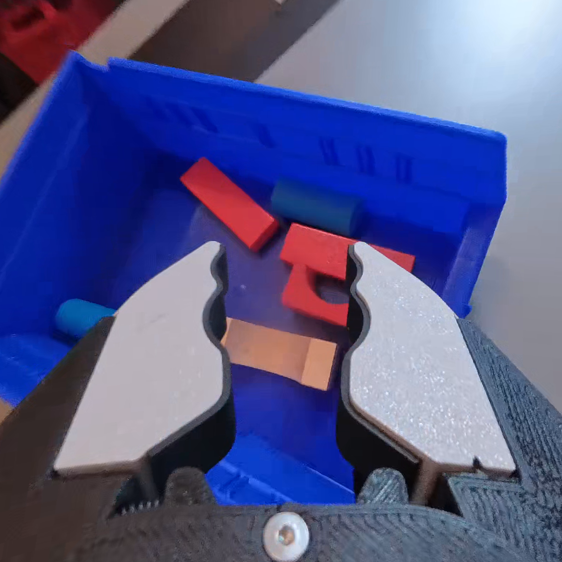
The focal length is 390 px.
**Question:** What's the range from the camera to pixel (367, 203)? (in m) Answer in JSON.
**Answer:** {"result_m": 0.265}

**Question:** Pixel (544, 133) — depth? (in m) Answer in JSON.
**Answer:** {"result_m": 0.261}

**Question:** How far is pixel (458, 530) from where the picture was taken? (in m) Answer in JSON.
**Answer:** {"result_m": 0.051}

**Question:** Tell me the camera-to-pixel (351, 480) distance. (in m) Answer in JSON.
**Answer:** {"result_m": 0.251}

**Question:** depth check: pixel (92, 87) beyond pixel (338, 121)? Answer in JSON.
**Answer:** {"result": true}

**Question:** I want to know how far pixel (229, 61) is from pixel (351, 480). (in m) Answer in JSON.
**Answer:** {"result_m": 0.362}

